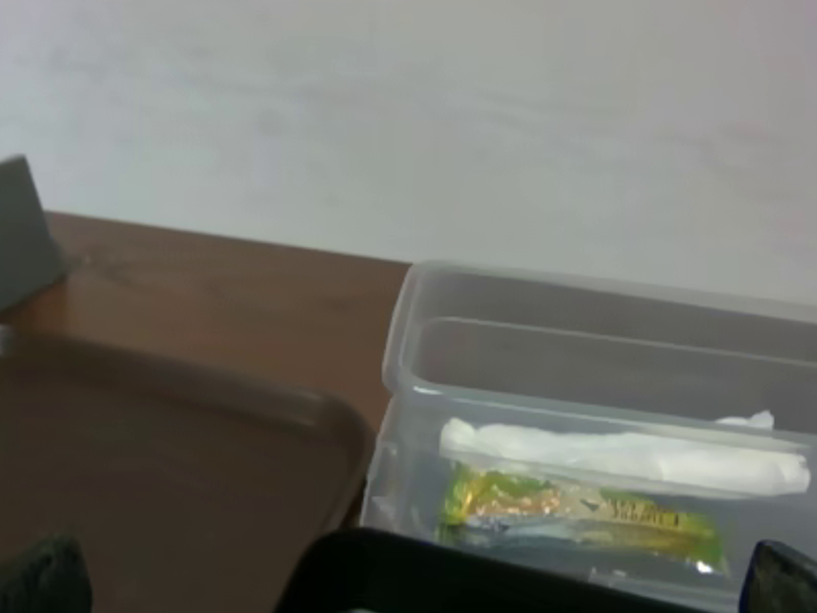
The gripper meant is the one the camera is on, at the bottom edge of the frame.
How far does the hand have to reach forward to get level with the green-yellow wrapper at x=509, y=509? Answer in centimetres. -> 19.0
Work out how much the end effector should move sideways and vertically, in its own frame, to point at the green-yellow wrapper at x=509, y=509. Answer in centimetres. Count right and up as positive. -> 4.9, -13.1
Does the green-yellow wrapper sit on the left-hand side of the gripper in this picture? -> No
